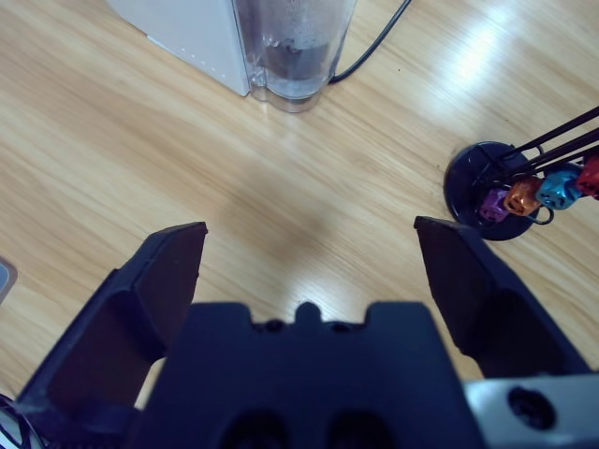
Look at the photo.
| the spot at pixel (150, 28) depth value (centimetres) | 28 |
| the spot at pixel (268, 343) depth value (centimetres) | 5 |
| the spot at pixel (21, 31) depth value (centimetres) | 28 |
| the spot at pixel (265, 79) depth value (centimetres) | 26 |
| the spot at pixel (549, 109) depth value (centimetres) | 33 |
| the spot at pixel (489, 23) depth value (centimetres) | 33 |
